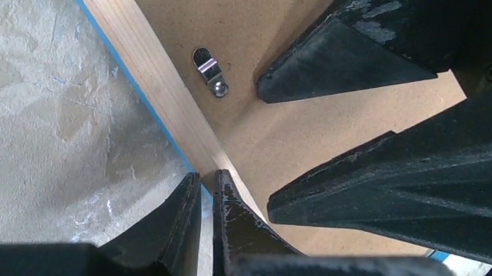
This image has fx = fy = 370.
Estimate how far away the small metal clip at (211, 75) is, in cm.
15.1
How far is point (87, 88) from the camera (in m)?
0.138
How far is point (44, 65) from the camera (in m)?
0.130
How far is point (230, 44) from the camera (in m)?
0.146
